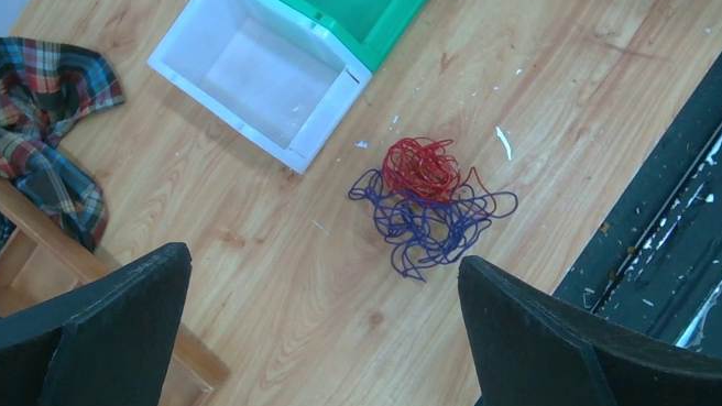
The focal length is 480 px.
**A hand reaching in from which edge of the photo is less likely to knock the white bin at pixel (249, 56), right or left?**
right

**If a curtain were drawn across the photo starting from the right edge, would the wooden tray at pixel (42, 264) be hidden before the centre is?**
no

